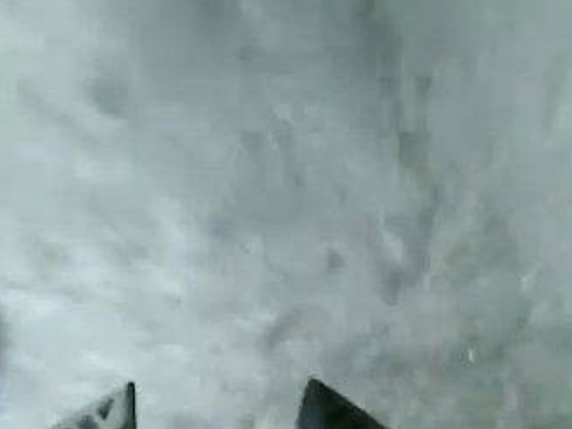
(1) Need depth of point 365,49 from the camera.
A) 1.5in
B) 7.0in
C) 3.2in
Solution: B) 7.0in
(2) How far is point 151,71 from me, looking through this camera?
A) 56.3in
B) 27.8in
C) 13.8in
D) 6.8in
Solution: D) 6.8in
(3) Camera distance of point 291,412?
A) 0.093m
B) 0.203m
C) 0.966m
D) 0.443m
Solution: B) 0.203m
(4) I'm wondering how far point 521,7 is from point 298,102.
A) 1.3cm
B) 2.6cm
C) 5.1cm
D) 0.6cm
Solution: C) 5.1cm
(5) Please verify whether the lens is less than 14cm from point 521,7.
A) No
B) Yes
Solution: A) No
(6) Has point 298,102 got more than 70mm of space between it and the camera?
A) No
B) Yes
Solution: B) Yes
